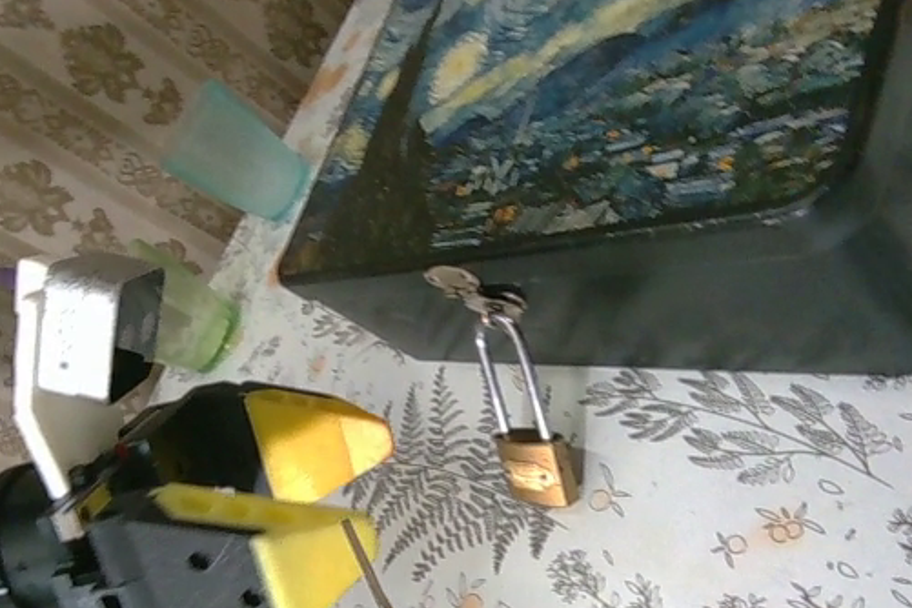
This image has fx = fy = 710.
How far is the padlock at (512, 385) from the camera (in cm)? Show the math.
Actual span ≈ 7.3 cm
Endpoints: (488, 313), (553, 506)
Span in pixels = √((553 - 488)² + (506 - 313)²) = 204 px
Distance from the camera = focal length · actual span / span in pixels = 710 · 7.3 / 204 = 25.4 cm
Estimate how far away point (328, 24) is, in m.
0.746
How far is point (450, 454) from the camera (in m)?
0.321
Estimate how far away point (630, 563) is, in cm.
23.4
